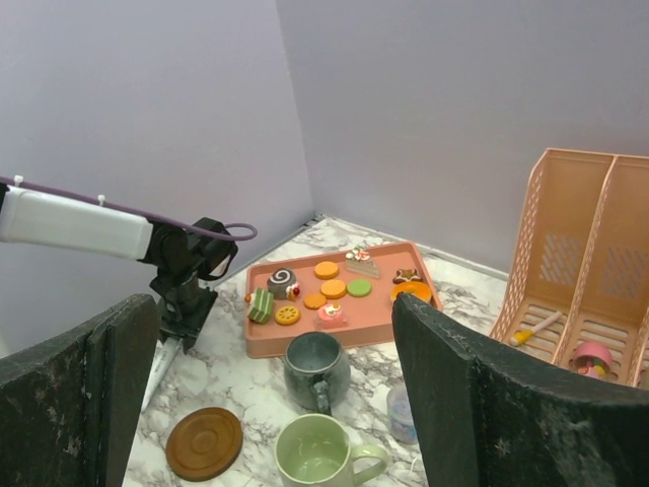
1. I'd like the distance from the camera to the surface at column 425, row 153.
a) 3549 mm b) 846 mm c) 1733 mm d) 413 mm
b
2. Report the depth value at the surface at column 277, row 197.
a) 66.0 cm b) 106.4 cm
b
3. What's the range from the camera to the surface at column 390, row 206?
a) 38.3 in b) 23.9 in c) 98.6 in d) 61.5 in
a
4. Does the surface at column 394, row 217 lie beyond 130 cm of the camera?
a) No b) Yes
a
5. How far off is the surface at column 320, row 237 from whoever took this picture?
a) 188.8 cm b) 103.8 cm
b
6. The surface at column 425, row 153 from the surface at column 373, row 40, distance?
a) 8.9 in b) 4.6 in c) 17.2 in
a
